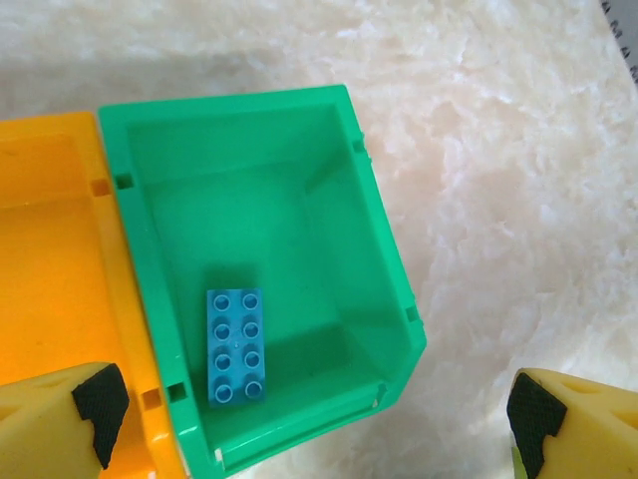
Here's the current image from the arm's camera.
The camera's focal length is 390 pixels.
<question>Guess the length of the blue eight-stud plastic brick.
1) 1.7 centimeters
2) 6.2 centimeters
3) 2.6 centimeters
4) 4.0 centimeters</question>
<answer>2)</answer>
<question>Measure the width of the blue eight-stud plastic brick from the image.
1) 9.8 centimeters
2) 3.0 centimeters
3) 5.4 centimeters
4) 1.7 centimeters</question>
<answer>2)</answer>
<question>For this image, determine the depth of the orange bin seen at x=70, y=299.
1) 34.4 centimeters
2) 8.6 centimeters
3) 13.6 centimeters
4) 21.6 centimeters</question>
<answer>4)</answer>
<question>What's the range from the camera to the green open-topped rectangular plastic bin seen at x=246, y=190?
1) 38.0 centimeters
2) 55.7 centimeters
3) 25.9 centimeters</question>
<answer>3)</answer>
